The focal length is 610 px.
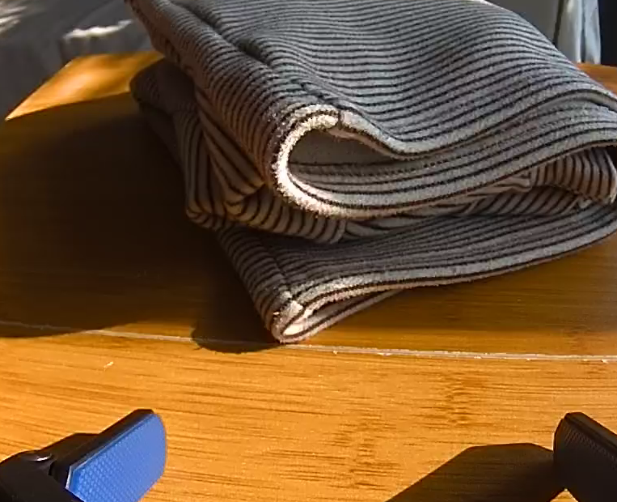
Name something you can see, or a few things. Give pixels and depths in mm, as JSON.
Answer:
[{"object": "striped garment", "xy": [390, 129], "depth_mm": 170}, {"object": "wooden table", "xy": [439, 429], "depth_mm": 158}]

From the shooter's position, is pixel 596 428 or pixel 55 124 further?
pixel 55 124

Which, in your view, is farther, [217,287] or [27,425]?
[217,287]

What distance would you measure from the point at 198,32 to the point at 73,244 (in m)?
0.098

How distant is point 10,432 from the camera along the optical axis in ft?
0.526

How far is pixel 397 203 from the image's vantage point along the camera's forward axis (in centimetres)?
16.9

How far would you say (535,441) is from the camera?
0.151m

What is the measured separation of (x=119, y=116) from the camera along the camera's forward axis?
0.326 metres

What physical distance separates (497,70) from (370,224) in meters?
0.069

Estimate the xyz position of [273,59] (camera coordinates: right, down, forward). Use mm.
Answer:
(-11, -55, 169)

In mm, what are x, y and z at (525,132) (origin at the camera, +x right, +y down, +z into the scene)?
(69, -39, 183)

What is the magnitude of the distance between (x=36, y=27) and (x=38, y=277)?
2.547 ft

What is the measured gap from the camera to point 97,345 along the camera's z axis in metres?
0.188

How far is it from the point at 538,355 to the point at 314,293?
7.2cm

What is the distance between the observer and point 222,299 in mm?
202

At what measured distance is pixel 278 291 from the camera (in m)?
0.178

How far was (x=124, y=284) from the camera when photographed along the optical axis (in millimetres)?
211

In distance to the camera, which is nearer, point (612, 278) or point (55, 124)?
point (612, 278)
